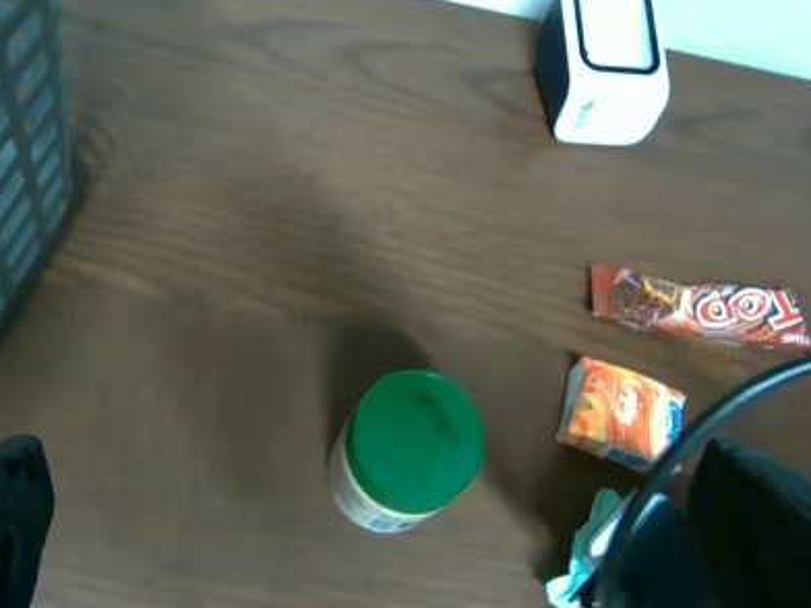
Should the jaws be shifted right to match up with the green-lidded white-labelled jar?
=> yes
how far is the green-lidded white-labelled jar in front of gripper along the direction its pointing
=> Approx. 171 millimeters.
